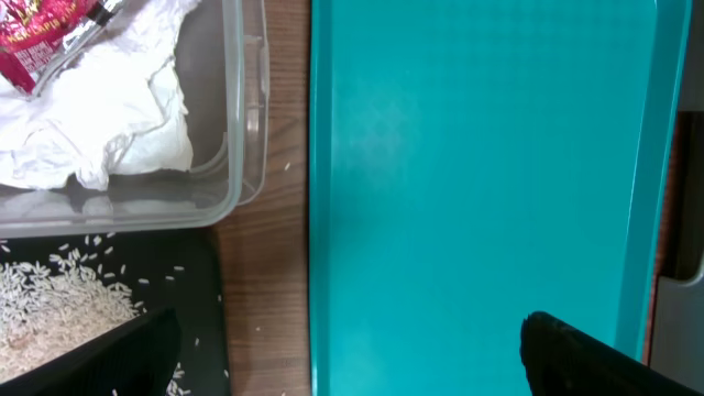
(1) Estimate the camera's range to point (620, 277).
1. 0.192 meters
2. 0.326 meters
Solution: 2.
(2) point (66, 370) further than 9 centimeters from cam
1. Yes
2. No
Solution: 2.
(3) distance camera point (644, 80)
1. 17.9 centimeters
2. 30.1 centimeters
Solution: 2.
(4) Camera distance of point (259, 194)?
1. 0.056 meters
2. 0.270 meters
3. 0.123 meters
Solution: 2.
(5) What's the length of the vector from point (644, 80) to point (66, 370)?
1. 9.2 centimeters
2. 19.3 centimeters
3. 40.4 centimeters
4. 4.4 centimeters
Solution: 3.
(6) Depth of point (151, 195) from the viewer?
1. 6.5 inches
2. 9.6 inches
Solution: 2.
